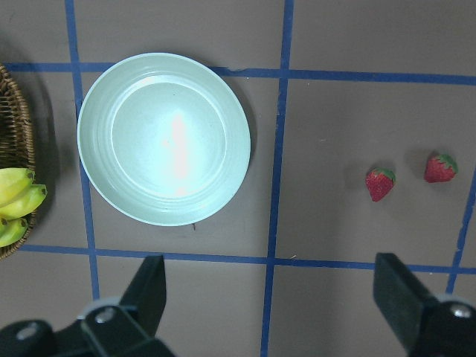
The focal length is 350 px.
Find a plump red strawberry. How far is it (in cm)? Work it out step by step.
Location: (381, 178)
Edges: (369, 191), (390, 170)
Apparent size = sqrt((390 - 369)^2 + (191 - 170)^2) = 30 px
Actual size ≈ 3.3 cm
Distance = focal length * actual size / apparent size = 350 * 3.3 / 30 = 38.5 cm
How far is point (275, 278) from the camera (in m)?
0.466
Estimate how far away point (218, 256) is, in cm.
46.1
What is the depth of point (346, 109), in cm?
39.9
